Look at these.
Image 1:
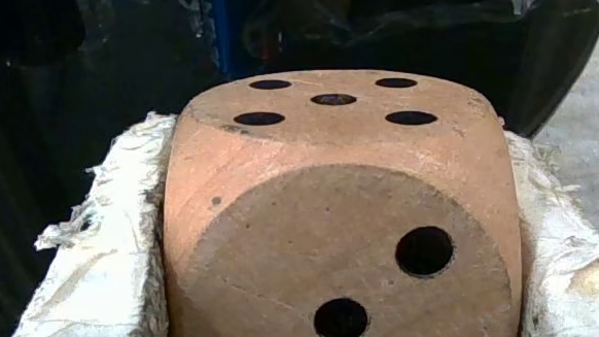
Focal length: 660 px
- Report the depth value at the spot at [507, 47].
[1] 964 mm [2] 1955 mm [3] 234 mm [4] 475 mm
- [4]
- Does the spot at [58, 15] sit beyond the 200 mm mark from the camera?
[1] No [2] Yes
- [2]
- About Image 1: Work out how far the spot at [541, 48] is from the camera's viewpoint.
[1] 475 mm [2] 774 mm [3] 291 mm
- [1]
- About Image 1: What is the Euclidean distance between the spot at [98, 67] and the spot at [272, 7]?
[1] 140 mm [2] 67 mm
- [1]
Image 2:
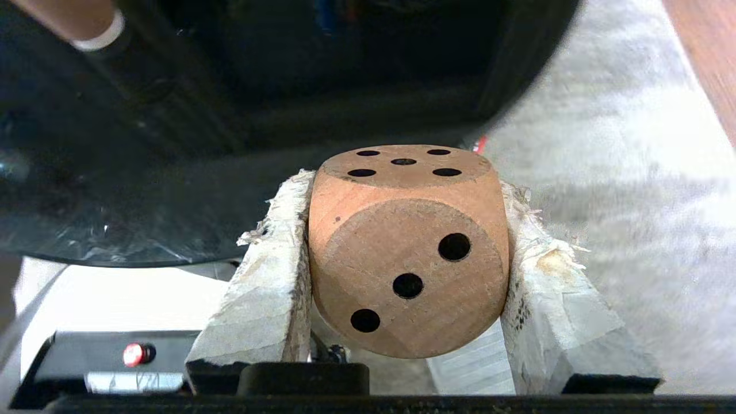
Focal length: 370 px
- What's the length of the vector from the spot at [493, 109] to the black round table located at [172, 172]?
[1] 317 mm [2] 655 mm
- [1]
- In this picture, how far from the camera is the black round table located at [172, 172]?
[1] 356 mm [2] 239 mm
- [1]
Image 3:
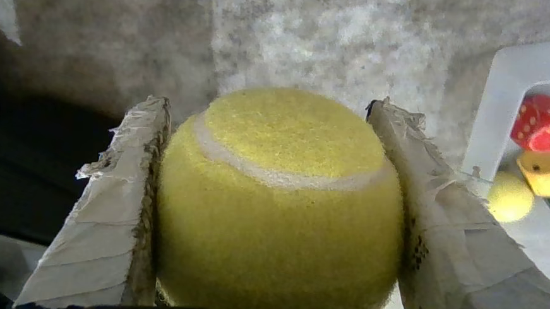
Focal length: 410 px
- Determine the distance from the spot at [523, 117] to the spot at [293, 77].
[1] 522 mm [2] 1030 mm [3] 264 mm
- [3]
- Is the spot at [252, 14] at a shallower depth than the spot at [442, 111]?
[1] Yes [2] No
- [1]
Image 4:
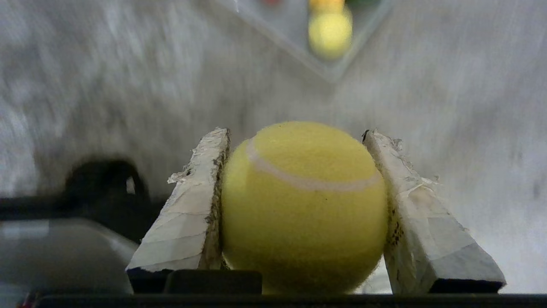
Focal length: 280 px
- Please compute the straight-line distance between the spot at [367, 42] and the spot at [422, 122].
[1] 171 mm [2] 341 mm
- [1]
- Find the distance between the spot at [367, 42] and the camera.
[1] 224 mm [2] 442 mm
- [2]
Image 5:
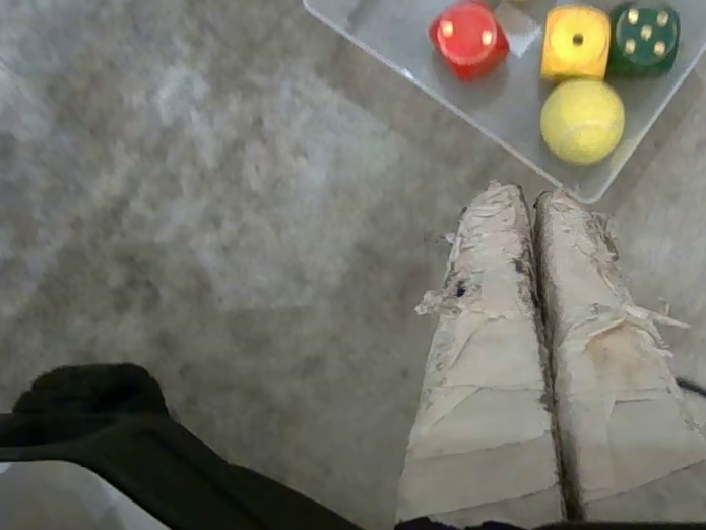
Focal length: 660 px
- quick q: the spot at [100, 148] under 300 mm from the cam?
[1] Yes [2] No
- [2]
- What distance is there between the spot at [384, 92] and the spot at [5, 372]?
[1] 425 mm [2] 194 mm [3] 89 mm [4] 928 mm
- [1]
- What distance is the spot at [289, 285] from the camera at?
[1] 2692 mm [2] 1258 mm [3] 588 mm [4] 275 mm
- [3]
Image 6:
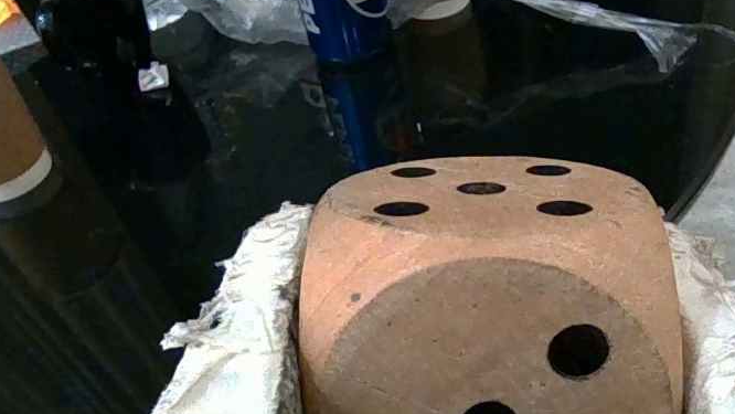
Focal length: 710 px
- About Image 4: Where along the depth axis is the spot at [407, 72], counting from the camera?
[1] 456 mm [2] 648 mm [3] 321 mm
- [1]
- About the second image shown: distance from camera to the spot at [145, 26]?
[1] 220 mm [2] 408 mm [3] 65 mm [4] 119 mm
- [2]
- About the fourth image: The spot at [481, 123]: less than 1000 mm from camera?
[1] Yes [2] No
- [1]
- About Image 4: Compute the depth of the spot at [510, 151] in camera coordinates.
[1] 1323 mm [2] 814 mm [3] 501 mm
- [3]
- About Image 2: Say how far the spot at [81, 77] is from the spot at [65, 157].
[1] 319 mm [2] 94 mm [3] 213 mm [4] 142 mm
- [2]
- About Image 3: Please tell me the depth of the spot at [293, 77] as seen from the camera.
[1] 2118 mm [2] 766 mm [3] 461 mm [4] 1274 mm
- [3]
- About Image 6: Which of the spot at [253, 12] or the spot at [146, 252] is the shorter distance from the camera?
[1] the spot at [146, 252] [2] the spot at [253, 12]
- [1]
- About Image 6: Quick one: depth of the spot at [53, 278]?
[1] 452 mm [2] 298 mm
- [1]
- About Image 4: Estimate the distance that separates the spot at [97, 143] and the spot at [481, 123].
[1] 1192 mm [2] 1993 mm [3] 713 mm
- [3]
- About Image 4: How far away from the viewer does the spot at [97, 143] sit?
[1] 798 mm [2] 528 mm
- [2]
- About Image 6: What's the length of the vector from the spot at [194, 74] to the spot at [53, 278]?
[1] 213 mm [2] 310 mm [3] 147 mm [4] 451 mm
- [1]
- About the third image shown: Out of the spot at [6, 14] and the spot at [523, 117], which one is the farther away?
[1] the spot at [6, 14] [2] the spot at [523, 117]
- [2]
